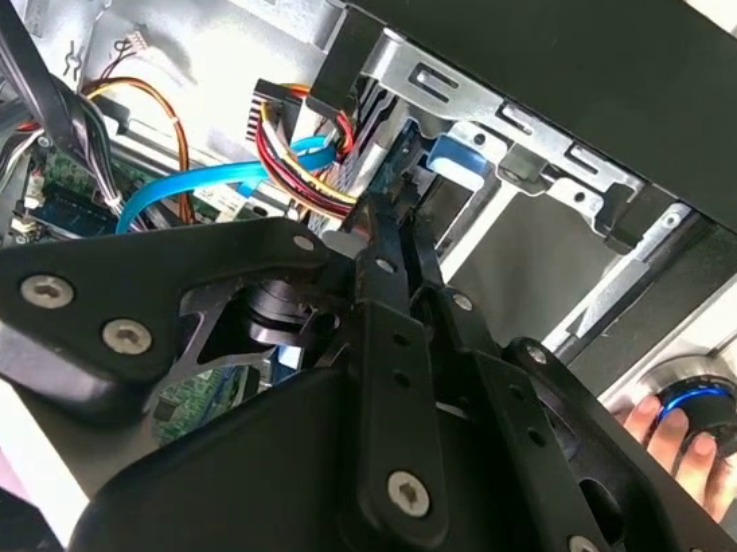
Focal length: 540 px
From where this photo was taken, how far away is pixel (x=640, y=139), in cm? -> It's roughly 13.2 centimeters from the lens.
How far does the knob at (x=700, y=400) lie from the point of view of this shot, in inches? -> Around 15.2 inches.
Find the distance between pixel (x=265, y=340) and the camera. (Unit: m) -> 0.107 meters, roughly.
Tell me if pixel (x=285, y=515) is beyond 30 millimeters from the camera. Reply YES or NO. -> YES
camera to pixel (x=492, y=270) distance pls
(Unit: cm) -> Estimated at 28.0 centimeters.
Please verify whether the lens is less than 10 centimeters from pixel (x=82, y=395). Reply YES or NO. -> YES
